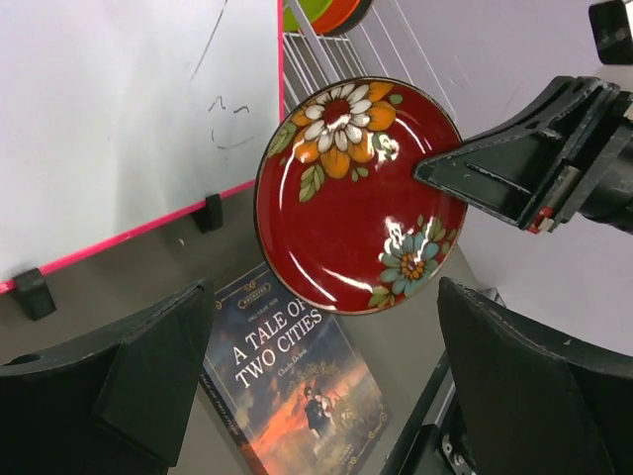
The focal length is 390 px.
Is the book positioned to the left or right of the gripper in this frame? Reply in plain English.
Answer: Left.
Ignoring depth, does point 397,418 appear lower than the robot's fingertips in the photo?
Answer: Yes.
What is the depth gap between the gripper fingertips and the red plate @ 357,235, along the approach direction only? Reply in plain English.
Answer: Something like 97 mm.
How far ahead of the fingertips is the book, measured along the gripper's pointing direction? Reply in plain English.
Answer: Estimated 31 mm.
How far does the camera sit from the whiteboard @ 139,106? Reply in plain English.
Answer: Roughly 251 mm from the viewpoint.
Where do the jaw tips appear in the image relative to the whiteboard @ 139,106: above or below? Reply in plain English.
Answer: The jaw tips appear below the whiteboard @ 139,106 in the image.
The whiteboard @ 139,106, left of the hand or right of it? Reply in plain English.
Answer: Left.
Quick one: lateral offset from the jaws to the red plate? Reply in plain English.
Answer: Approximately 23 mm to the right.
